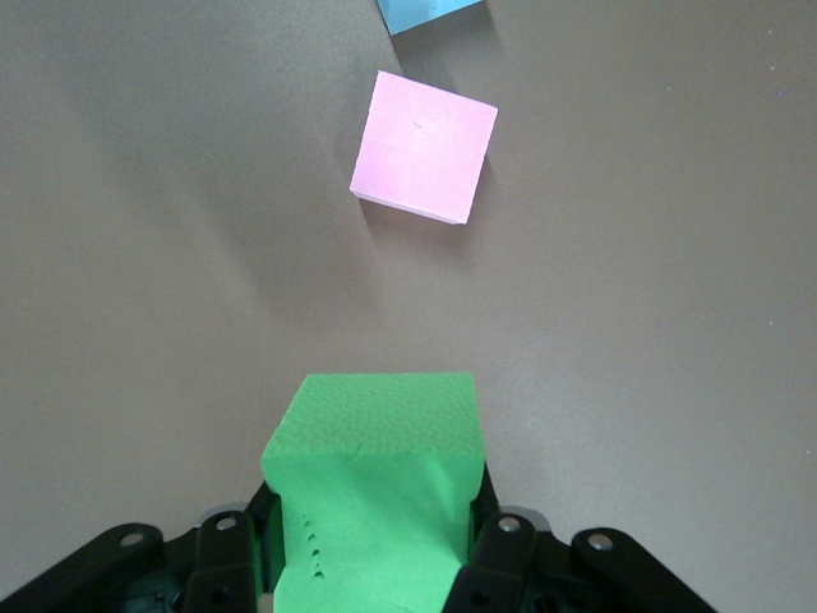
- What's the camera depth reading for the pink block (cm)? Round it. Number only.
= 25
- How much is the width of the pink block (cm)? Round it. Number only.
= 6
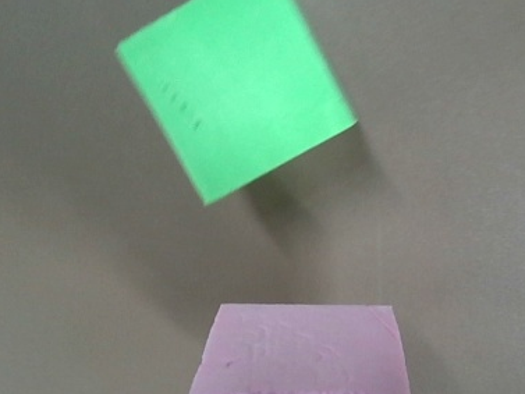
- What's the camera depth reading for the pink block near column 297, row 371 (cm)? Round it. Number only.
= 14
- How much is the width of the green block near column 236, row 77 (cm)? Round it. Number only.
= 6
